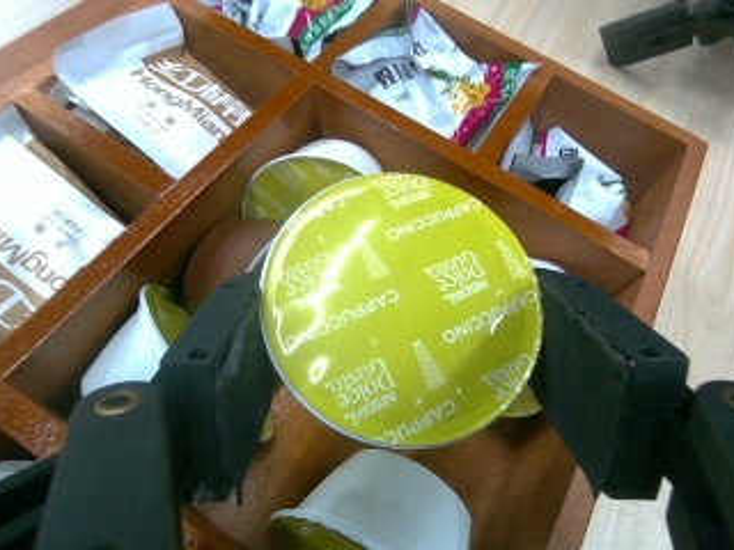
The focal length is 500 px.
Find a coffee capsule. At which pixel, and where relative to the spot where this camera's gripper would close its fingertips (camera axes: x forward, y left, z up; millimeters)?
(400, 308), offset (-25, 1, 2)

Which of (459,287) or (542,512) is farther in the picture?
(542,512)

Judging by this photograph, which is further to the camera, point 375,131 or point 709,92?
point 709,92

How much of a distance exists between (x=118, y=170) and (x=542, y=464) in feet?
0.47

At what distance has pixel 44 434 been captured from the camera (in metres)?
0.10

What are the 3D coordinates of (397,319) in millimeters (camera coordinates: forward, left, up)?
(88, -5, -8)

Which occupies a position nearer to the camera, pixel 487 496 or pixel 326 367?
pixel 326 367

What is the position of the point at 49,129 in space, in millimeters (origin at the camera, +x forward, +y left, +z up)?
(141, 92, 42)

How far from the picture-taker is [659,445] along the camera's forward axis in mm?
71

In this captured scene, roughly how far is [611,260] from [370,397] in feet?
0.34

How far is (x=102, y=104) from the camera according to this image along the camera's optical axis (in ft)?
0.48

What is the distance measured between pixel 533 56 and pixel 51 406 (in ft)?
0.64

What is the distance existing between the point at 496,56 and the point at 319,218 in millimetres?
134

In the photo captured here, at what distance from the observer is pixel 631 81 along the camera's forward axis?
0.905 ft

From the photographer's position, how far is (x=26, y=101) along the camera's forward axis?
5.54 inches

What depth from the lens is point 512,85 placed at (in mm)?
185

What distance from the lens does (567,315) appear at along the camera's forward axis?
85 millimetres

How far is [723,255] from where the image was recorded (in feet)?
0.73
